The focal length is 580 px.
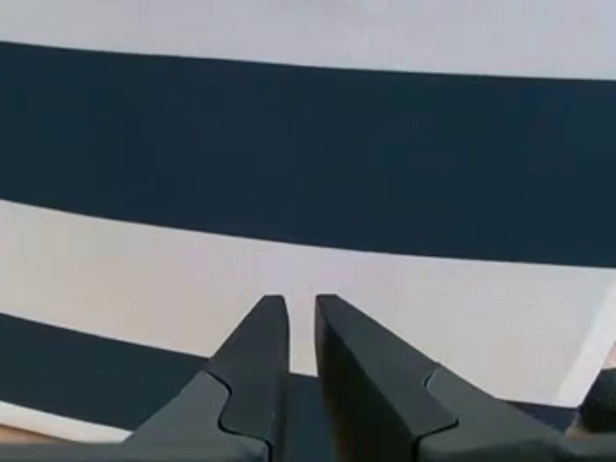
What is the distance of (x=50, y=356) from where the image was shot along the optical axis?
0.261m

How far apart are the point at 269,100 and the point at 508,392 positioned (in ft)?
0.471

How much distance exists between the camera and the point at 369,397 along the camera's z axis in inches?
2.93

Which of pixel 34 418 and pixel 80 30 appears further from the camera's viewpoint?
pixel 34 418

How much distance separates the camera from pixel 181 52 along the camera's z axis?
17.5cm

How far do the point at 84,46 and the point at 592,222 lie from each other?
175 millimetres

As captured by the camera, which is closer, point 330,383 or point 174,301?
point 330,383

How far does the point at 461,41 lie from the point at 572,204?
0.066 m

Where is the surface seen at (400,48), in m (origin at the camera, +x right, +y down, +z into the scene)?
(0.027, -0.054, 0.171)

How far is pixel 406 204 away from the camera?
19.8 cm

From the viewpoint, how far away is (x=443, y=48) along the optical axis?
6.70 inches

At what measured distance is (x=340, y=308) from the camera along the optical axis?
0.099 metres

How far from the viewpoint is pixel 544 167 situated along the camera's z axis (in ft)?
0.616

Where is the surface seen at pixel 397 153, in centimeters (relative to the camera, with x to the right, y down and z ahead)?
(2.8, -2.5, 18.8)

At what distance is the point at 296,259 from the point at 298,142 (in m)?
0.046

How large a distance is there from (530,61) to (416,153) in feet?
0.135

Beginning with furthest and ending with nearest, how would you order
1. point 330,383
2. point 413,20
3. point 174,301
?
point 174,301 > point 413,20 > point 330,383

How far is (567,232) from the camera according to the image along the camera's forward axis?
199 millimetres

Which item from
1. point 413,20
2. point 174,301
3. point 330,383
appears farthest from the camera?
point 174,301

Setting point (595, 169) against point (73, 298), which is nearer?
point (595, 169)

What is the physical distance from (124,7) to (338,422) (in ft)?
0.457

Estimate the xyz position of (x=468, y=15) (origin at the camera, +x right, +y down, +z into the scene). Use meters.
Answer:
(0.045, -0.061, 0.165)

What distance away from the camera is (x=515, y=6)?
163 mm
